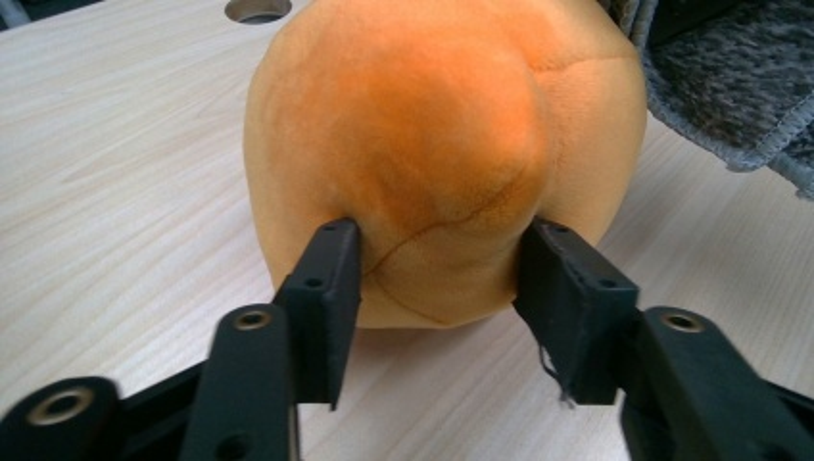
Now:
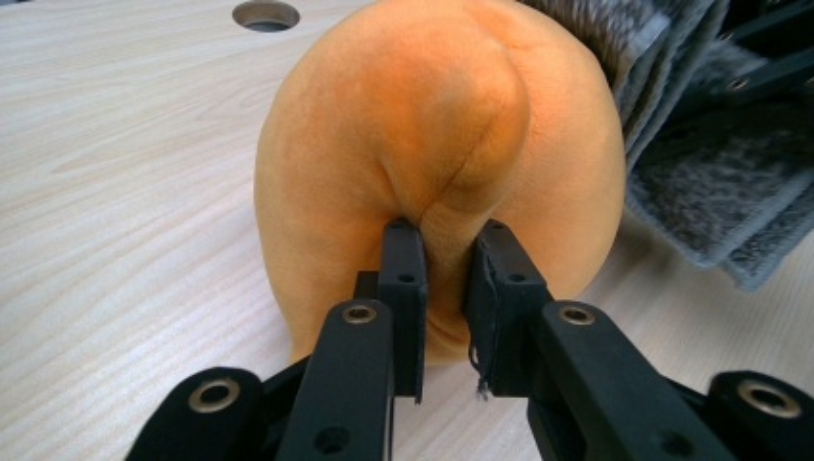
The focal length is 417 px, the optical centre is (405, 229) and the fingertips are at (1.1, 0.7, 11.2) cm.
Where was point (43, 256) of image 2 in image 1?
[59, 262]
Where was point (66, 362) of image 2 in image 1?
[85, 361]
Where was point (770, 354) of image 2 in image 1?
out of view
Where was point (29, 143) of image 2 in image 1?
[40, 156]
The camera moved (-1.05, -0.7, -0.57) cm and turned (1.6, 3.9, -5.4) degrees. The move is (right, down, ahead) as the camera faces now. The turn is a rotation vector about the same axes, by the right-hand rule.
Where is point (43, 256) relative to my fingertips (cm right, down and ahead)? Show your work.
In image 1: (59, 262)
Lens distortion: small
With the camera's turn undone = (59, 262) rotated by (-1.6, -3.9, 5.4) degrees = (5, 240)
Parallax in x = 5 - 43 = -38 px
Pixels from centre = 5 - 405 = -400 px
Depth = (focal length * move right - pixels from centre * move ahead) / parallax = (417 * (-1.05) - (-400) * (-0.57)) / (-38) = (-437.85 - 228) / (-38) = -665.85 / (-38) = 17.5 cm
Right of the camera ≈ -15.4 cm
Down from the camera ≈ 1.1 cm
From the fingertips = (right, down, depth) - fingertips = (-15.4, 1.1, 17.5) - (1.1, 0.7, 11.2) = (-16.5, 0.4, 6.3) cm
Between the fingers? no
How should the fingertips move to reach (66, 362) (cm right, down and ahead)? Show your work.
In image 1: (85, 361)
Lens distortion: small
With the camera's turn undone = (85, 361) rotated by (-1.6, -3.9, 5.4) degrees = (22, 348)
Parallax in x = 22 - 66 = -44 px
Pixels from centre = 22 - 405 = -383 px
Depth = (focal length * move right - pixels from centre * move ahead) / parallax = (417 * (-1.05) - (-383) * (-0.57)) / (-44) = (-437.85 - 218.31) / (-44) = -656.16 / (-44) = 14.9 cm
Right of the camera = (x - centre x) * depth / focal length = (66 - 405) * 14.9 / 417 = -12.1 cm
Down from the camera = (y - centre y) * depth / focal length = (362 - 229) * 14.9 / 417 = 4.8 cm
From the fingertips = (right, down, depth) - fingertips = (-12.1, 4.8, 14.9) - (1.1, 0.7, 11.2) = (-13.2, 4.1, 3.7) cm
Between the fingers? no
